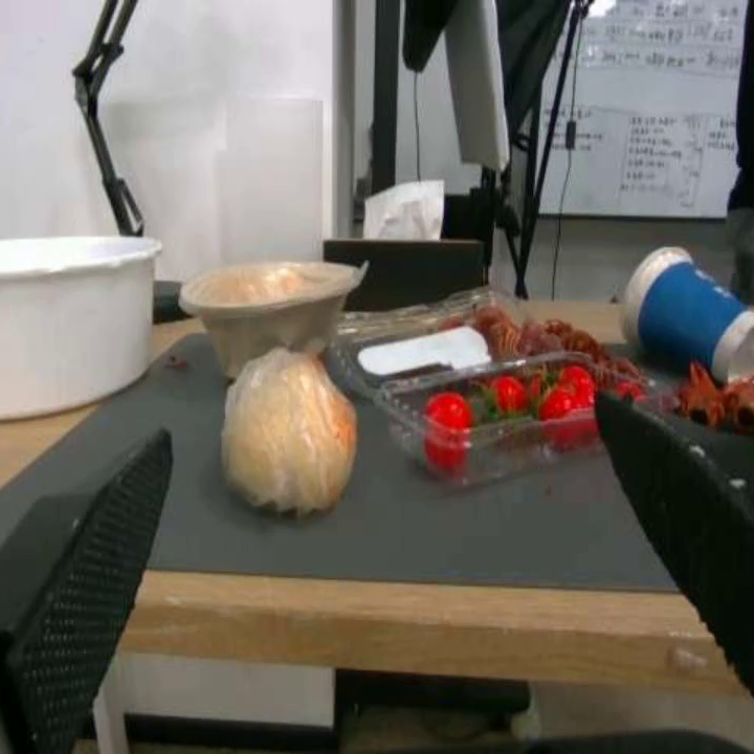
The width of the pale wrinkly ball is three inches.
